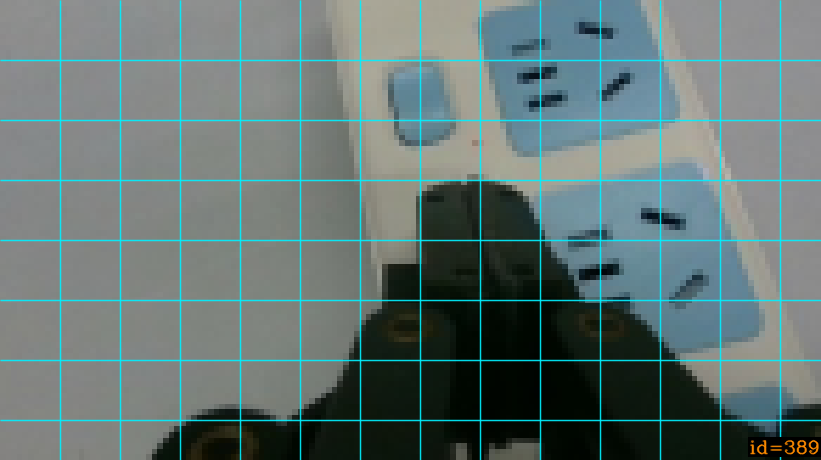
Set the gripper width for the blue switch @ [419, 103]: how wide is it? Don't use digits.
eleven millimetres
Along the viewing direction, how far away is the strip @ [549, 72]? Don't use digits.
one hundred twenty-two millimetres
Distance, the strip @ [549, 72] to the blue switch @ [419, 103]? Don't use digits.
twenty-seven millimetres
